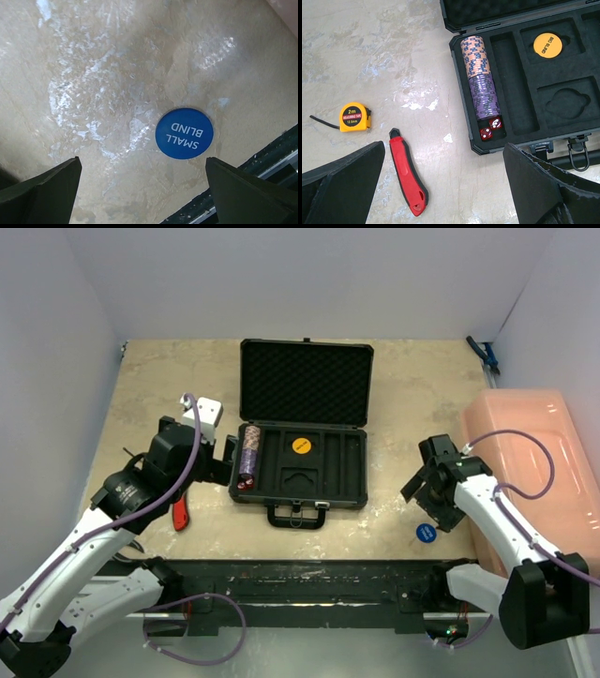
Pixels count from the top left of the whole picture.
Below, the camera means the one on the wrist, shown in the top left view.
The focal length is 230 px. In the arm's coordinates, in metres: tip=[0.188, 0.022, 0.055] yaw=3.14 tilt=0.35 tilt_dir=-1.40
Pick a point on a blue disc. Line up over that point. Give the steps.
Blue disc: at (184, 133)
Where the gripper would land: (147, 123)
Offset right in the picture: about 0.031 m
Offset up in the picture: about -0.008 m
Picture right, in the arm's axes = (cos(yaw), sin(yaw)) = (cos(3.14), sin(3.14)) = (-1.000, 0.002)
Picture up, in the arm's axes = (-sin(yaw), cos(yaw)) = (-0.002, -1.000)
Move = offset right * picture right + offset up * picture up = 0.031 * (-1.000, 0.002) + (-0.008) * (-0.002, -1.000) = (-0.031, 0.008) m
Target = tip + move = (0.188, 0.022) + (-0.031, 0.008) = (0.157, 0.030) m
Distance to move = sqrt((-0.031)^2 + 0.008^2) = 0.032 m
Lined up before the move (within 0.02 m)? 0.032 >= 0.02, so no
